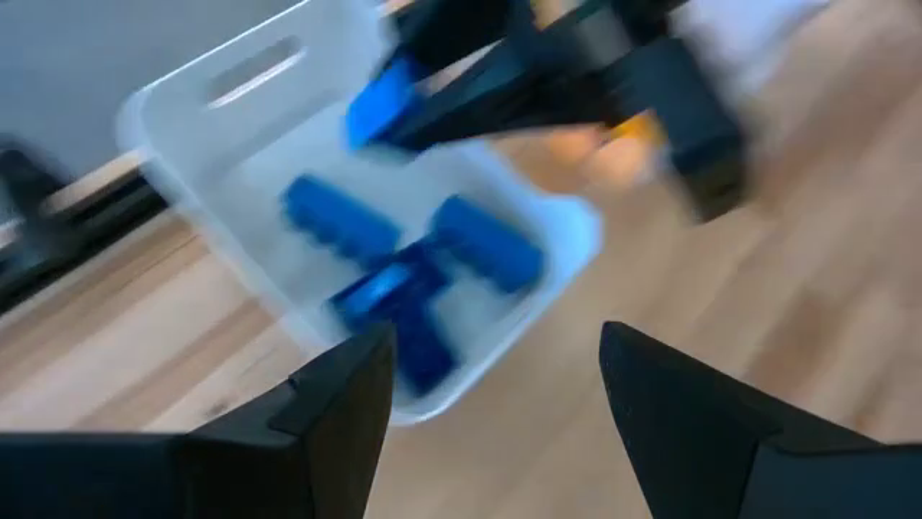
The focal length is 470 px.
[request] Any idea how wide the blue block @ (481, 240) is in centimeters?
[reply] about 3.3 cm
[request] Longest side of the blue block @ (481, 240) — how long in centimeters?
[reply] about 6.8 cm
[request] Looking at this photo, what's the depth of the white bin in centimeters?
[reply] about 26.3 cm
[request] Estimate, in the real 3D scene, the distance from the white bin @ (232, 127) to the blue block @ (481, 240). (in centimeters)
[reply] about 15.5 cm
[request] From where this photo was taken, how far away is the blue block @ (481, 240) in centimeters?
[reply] about 26.1 cm
